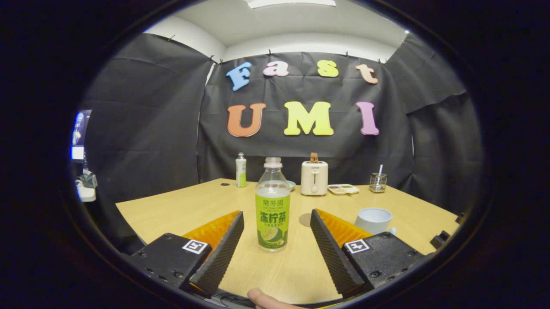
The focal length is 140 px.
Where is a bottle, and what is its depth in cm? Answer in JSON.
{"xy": [272, 188], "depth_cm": 20.4}
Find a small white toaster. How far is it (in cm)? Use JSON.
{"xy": [314, 185], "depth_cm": 58.4}
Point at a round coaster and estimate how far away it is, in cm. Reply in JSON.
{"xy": [304, 219], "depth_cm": 34.8}
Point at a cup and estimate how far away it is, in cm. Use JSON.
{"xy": [380, 218], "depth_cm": 17.4}
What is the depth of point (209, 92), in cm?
98.2
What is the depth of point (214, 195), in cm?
53.5
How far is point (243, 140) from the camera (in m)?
0.958
